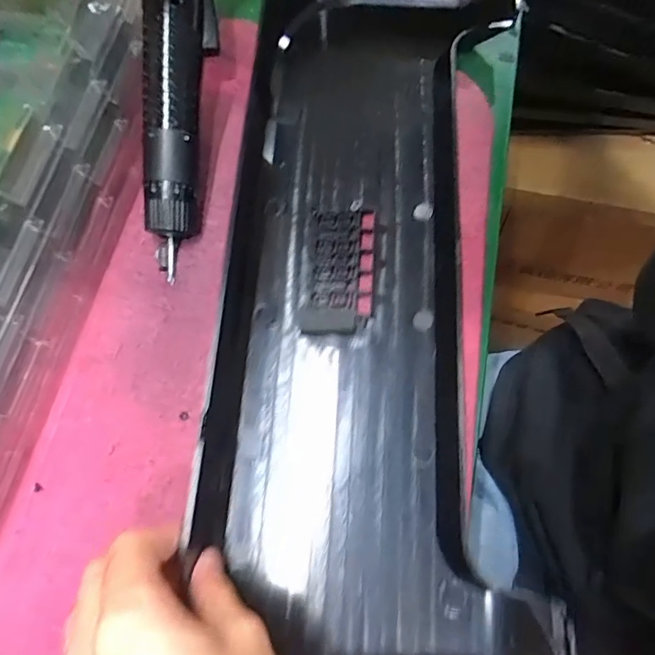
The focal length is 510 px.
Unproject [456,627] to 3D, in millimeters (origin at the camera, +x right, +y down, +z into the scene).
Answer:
(68, 157, 255)

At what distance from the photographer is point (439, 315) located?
1.051ft

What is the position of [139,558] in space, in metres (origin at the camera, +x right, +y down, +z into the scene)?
(-0.075, 0.093, 0.211)

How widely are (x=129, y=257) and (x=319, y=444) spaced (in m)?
0.180

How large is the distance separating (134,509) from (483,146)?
1.088 feet

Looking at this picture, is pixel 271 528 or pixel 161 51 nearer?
pixel 271 528

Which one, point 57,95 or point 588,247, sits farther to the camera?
point 588,247

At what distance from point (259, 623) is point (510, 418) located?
291 mm

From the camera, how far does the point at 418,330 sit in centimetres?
31.4

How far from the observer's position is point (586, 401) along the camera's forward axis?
413 mm

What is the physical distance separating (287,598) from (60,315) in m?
0.220

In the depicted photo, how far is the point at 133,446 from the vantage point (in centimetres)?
30.8

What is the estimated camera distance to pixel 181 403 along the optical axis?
315 mm

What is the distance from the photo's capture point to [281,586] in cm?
27.1

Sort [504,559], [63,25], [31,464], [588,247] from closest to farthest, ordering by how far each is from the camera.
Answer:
[31,464], [63,25], [504,559], [588,247]

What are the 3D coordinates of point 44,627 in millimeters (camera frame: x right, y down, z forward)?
(-144, 155, 273)

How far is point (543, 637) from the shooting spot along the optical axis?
0.239 m

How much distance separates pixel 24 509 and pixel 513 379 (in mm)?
383

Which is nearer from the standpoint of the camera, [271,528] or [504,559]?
[271,528]

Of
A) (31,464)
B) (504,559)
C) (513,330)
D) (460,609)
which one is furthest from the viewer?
(513,330)

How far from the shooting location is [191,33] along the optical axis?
0.335 metres

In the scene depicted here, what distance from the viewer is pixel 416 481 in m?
0.288

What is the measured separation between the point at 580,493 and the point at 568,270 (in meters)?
0.492
